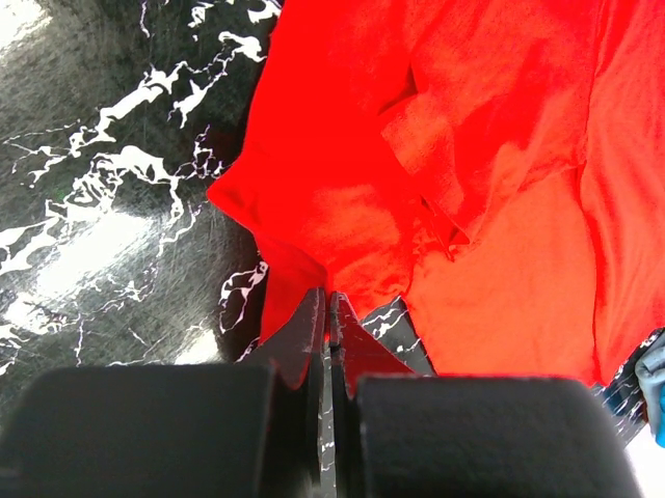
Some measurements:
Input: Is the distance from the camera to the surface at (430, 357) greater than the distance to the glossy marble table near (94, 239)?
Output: Yes
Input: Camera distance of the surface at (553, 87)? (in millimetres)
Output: Approximately 293 mm
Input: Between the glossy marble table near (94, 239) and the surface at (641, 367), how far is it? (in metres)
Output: Approximately 0.699 m
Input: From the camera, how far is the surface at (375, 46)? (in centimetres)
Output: Approximately 22.4 cm
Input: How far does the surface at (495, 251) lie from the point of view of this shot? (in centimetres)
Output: Approximately 34.0 cm
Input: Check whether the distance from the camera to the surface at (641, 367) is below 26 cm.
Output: No
